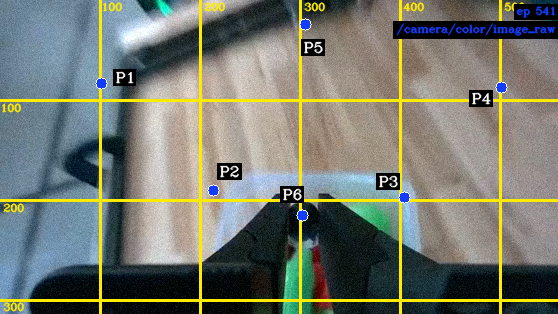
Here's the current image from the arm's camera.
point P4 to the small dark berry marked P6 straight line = 0.345m.
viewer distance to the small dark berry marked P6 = 0.107m.
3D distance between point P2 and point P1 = 2.184m.
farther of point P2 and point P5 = Point P5.
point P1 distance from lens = 2.060m.
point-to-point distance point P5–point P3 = 0.326m.
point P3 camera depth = 0.294m.
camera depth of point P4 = 0.323m.
